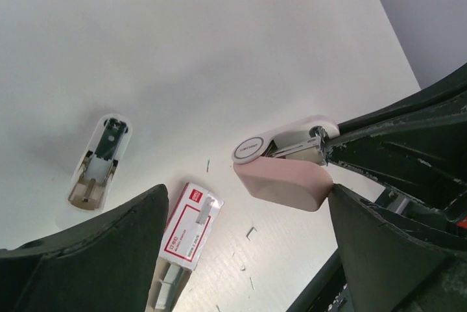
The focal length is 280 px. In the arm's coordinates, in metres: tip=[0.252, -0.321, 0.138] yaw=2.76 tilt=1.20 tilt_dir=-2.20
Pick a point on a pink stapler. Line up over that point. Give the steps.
Pink stapler: pixel (285, 183)
Where the gripper would land: (178, 206)
Offset right in the image ≈ 0.013 m
Offset up in the image ≈ 0.003 m
Image right, in the arm's axes = (cos(yaw), sin(yaw)) = (cos(2.76), sin(2.76)) = (-0.928, 0.372)
Image up, in the arm's axes = (-sin(yaw), cos(yaw)) = (-0.372, -0.928)
Move = offset right · image right + offset up · image up = 0.013 · (-0.928, 0.372) + 0.003 · (-0.372, -0.928) = (-0.013, 0.002) m
New position = tip + move = (0.252, -0.321) + (-0.013, 0.002) = (0.239, -0.319) m
Length of the move = √((-0.013)² + 0.002²) = 0.013 m
Lined up already (within 0.02 m)? 0.013 < 0.02, so yes
